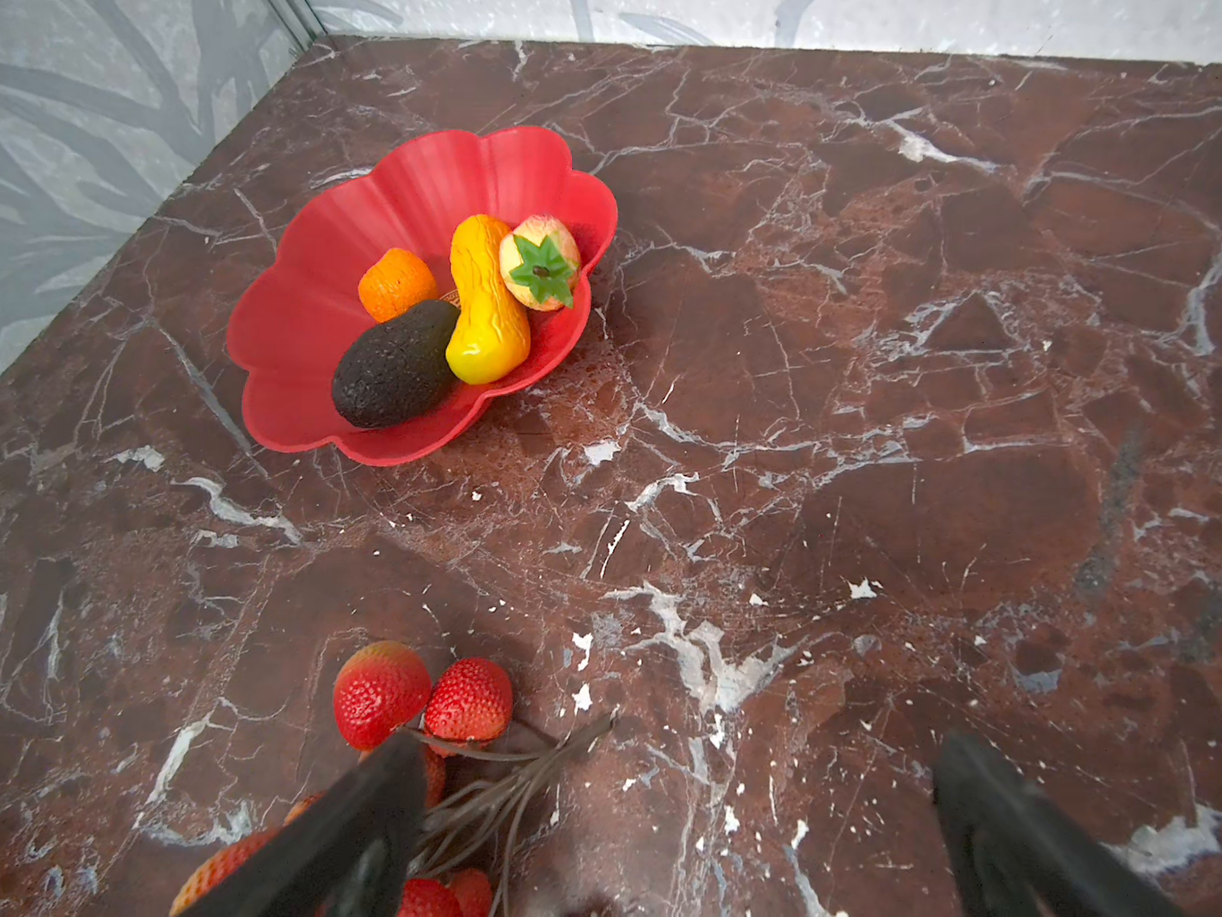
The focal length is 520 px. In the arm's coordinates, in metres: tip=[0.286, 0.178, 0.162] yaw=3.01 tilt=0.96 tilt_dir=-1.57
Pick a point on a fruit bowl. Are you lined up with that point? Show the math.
Fruit bowl: at (301, 319)
Going straight down, the gripper lands at: (737, 753)
Gap right in the image ≈ -0.276 m
Gap up in the image ≈ 0.248 m
Image right, in the arm's axes = (cos(yaw), sin(yaw)) = (cos(3.01), sin(3.01)) = (-0.991, 0.131)
Image up, in the arm's axes = (-sin(yaw), cos(yaw)) = (-0.131, -0.991)
Move = gap right × image right + gap up × image up = -0.276 × (-0.991, 0.131) + 0.248 × (-0.131, -0.991) = (0.241, -0.282) m
Goal = tip + move = (0.286, 0.178) + (0.241, -0.282) = (0.527, -0.104) m
Length of the move = √(0.241² + (-0.282)²) = 0.371 m
Lined up (within 0.02 m)? 0.371 ≥ 0.02, so no
